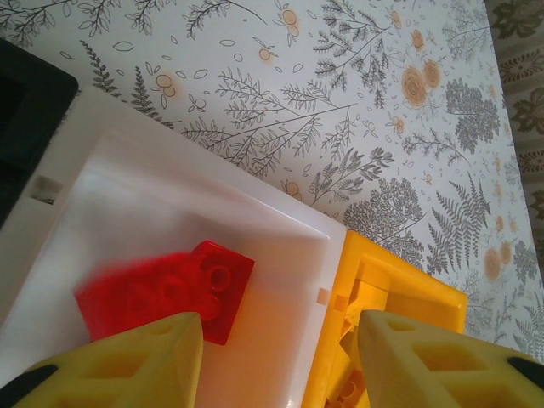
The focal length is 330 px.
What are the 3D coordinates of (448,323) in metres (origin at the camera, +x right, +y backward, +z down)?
(0.111, -0.210, 0.076)

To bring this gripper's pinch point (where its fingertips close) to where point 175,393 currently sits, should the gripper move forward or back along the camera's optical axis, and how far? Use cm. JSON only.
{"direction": "back", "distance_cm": 2.3}

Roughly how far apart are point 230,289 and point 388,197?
183mm

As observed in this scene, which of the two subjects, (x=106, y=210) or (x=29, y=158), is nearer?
(x=29, y=158)

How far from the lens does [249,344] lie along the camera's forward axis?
0.165 m

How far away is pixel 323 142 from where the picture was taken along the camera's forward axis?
260 mm

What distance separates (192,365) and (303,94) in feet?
0.705

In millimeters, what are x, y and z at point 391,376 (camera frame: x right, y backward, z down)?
(25, -69, 36)

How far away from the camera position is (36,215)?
0.302ft

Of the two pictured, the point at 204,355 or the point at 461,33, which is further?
the point at 461,33

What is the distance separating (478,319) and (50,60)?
0.451 m

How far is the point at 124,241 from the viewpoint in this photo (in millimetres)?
174

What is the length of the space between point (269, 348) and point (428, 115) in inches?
11.88

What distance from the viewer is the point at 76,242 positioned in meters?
0.161

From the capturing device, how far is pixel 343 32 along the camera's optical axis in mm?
283

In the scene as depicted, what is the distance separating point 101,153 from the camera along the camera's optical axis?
109 millimetres

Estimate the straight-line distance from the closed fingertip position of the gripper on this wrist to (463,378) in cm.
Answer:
4.8

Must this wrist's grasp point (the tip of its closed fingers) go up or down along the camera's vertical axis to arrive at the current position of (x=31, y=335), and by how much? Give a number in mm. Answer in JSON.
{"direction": "down", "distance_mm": 25}

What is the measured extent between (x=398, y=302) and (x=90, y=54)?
24.5 cm

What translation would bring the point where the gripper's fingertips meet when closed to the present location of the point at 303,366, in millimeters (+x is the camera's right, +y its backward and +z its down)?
(10, -45, 34)

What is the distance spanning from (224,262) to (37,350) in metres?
0.094

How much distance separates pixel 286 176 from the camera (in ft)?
0.782

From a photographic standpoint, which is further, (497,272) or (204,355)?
(497,272)

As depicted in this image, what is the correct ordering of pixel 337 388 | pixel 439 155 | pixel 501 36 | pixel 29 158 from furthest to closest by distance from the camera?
1. pixel 501 36
2. pixel 439 155
3. pixel 337 388
4. pixel 29 158

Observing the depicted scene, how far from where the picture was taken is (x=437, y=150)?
1.151 ft

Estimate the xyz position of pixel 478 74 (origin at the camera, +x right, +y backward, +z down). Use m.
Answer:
(0.261, -0.419, -0.166)

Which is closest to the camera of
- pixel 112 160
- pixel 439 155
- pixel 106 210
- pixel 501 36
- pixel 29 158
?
pixel 29 158
